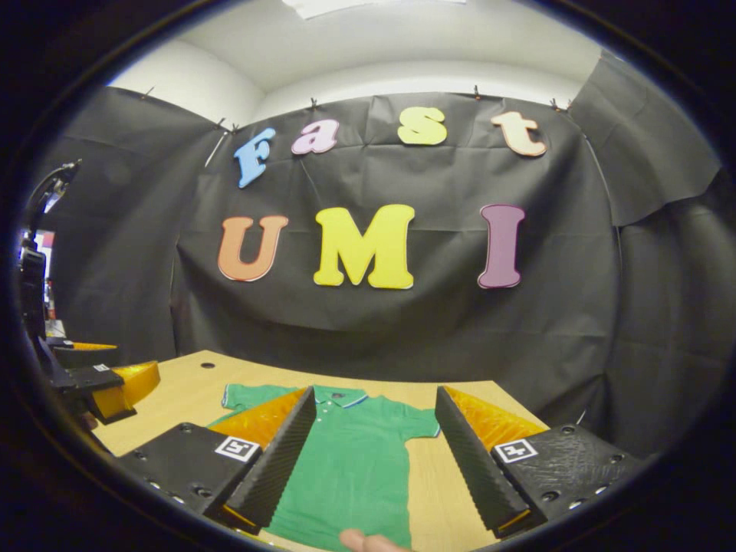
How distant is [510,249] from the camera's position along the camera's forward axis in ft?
2.199

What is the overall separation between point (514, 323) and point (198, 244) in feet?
4.322

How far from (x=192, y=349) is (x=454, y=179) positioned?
1400 mm

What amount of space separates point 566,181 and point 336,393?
44.84 inches

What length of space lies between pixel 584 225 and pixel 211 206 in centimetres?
157.3

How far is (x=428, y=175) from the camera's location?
2.570 ft

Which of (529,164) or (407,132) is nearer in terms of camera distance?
(529,164)

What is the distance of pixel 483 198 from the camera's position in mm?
715

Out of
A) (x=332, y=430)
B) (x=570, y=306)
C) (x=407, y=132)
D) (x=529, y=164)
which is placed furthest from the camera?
(x=407, y=132)

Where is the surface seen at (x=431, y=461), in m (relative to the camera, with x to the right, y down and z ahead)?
(0.115, 0.396, 0.324)

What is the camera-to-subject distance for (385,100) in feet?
2.829

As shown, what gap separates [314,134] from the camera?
916mm

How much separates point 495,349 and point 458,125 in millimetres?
989

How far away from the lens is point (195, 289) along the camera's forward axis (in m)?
0.925

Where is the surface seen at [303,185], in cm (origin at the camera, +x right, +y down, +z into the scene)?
(-26.0, -40.7, 89.6)

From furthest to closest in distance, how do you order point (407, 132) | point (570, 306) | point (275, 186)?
point (275, 186) > point (407, 132) > point (570, 306)

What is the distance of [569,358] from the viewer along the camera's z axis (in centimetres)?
54.7

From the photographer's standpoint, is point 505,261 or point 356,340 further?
point 356,340

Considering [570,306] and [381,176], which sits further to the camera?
[381,176]

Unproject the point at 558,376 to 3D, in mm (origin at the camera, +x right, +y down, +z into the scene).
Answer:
(622, 372, 555)

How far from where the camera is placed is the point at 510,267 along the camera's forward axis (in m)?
0.674

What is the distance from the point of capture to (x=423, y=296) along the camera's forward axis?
75.0 cm

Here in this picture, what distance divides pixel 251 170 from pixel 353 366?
1086 millimetres
